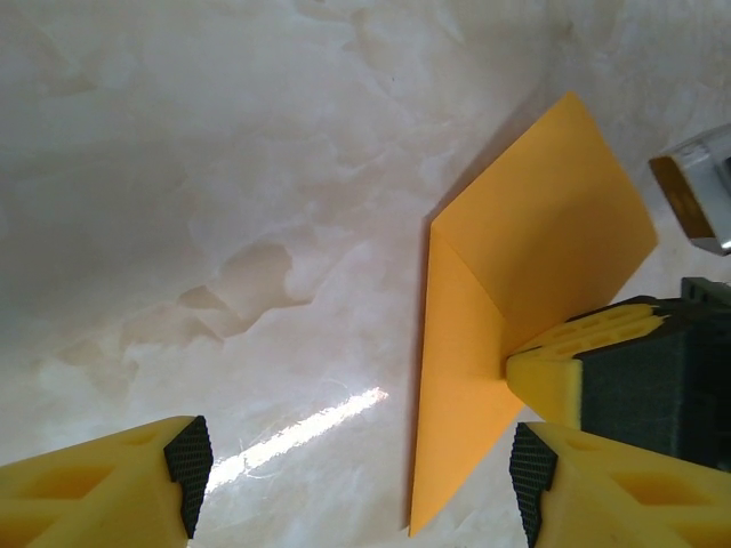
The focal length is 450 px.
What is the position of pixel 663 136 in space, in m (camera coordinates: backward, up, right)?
(-0.299, 0.095, 0.205)

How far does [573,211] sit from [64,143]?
0.22 metres

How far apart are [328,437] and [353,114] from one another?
126 mm

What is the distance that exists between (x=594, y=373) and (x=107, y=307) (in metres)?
0.17

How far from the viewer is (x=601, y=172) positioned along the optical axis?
0.798ft

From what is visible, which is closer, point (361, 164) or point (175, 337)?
point (175, 337)

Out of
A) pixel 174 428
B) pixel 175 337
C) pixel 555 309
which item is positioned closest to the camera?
pixel 174 428

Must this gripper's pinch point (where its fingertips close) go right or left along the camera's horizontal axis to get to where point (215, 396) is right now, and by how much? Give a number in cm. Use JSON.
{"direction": "left", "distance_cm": 4.9}

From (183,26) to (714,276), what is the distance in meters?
0.41

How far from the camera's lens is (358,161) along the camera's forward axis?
0.575 feet

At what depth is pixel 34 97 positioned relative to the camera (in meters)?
0.12

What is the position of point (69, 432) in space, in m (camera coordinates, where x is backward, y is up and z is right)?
(-0.129, -0.045, -0.084)

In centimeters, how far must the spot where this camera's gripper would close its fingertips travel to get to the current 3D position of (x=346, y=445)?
9.2

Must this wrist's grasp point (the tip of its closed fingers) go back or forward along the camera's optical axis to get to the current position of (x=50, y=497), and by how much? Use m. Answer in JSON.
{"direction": "back", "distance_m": 0.025}

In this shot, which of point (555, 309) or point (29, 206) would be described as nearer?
point (29, 206)

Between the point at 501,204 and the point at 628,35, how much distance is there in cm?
16.0

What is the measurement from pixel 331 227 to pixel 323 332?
4.0 cm

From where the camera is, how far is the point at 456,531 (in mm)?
215

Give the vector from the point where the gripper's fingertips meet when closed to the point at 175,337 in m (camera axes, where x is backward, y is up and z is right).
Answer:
(-0.049, 0.015, -0.059)

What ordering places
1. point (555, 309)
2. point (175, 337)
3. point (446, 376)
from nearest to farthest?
point (175, 337) < point (446, 376) < point (555, 309)

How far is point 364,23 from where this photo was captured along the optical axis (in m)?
0.17

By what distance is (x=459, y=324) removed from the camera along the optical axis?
199 millimetres

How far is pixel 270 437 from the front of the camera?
0.532 feet

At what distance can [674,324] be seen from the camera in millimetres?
160

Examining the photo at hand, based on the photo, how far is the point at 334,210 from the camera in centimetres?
17.1

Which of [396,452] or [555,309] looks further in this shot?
[555,309]

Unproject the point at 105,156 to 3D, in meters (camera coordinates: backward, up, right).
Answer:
(-0.130, 0.035, -0.074)
